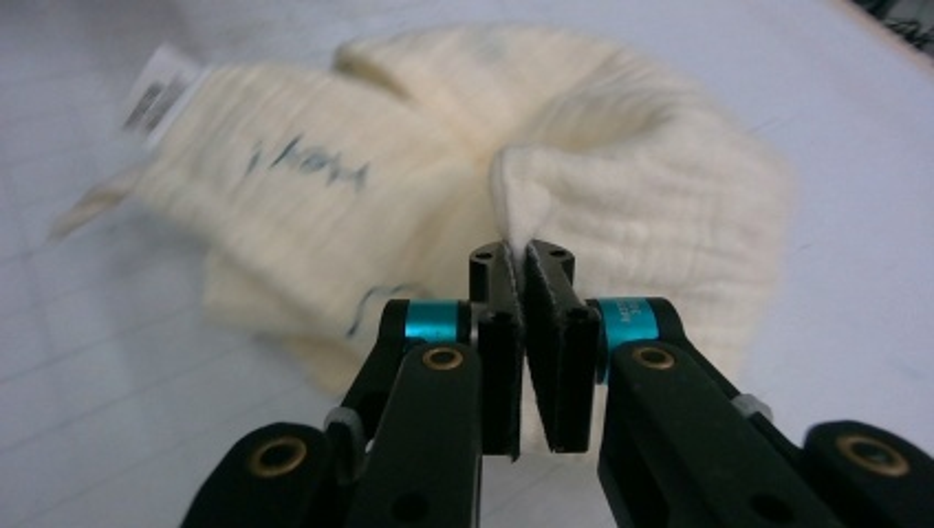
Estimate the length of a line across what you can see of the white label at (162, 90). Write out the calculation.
Real span ≈ 2.7 cm
Edge pixels: (135, 131), (186, 55)
Apparent span = √((186 - 135)² + (131 - 55)²) = 92 px
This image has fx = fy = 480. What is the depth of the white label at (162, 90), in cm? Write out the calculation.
Distance = focal length · real span / apparent span = 480 · 2.7 / 92 = 14.1 cm
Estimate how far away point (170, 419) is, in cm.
13.2
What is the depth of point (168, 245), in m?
0.16
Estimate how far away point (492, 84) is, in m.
0.14
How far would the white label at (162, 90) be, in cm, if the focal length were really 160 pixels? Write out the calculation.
Distance = focal length · real span / apparent span = 160 · 2.7 / 92 = 4.7 cm
